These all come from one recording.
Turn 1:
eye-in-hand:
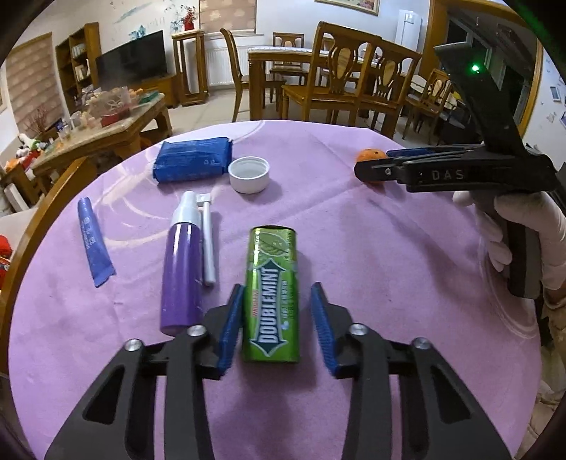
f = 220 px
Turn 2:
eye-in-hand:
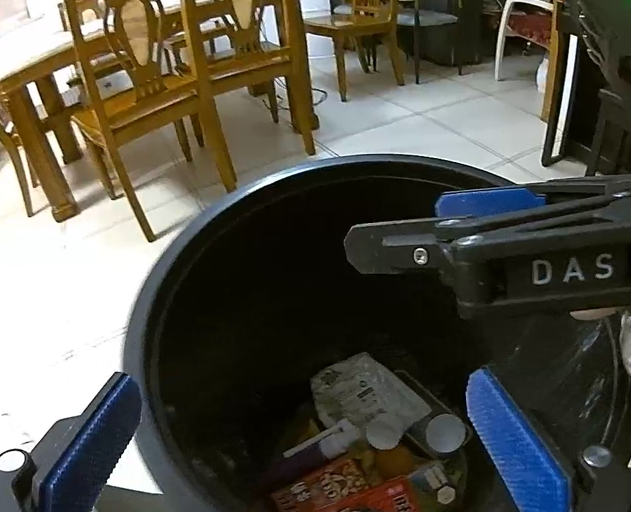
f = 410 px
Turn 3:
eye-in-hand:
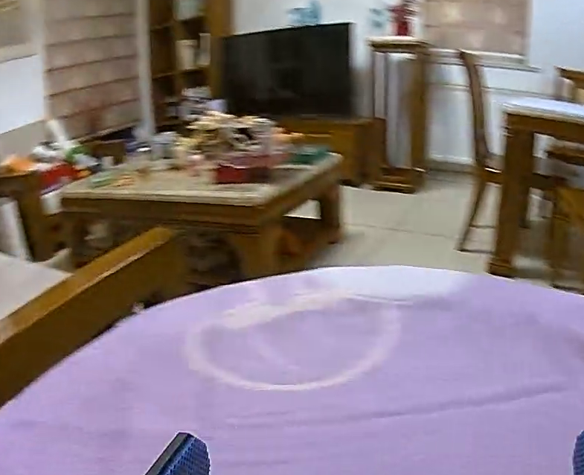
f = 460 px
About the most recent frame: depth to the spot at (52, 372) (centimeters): 33.7
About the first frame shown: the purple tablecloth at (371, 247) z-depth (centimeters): 15.9
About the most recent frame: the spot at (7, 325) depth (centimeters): 81.7
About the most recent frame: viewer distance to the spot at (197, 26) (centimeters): 402.5
